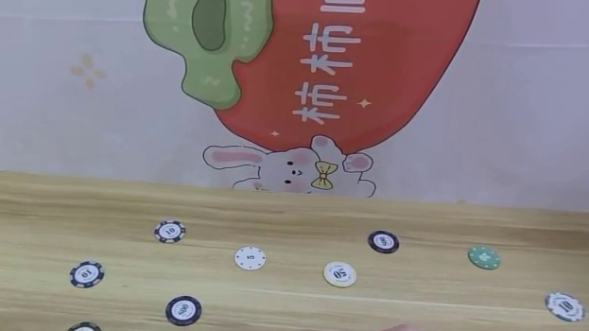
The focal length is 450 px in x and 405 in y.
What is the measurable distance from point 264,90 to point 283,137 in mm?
79

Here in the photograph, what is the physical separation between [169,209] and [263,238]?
13.8 cm

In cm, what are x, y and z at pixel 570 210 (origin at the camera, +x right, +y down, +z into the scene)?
(38.6, 7.3, 66.8)

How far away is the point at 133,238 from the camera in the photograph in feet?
1.80

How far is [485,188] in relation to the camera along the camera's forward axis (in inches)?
25.46

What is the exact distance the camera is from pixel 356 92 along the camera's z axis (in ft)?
1.77

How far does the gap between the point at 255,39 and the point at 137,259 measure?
0.32 meters

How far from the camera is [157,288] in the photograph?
493 mm

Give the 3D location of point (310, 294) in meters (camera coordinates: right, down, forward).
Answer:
(0.018, 0.168, 0.513)

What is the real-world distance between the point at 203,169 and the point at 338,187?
0.20 meters

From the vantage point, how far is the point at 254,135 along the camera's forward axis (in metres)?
0.58

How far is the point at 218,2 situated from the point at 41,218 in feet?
1.23

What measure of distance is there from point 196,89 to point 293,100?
0.12 m

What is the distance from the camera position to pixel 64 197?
1.911ft

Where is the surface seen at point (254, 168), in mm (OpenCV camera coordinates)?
(-56, 5, 621)

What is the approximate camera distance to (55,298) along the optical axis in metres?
0.47

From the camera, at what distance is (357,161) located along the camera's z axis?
2.013ft

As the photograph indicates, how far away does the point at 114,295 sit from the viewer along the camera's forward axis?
47.9 cm
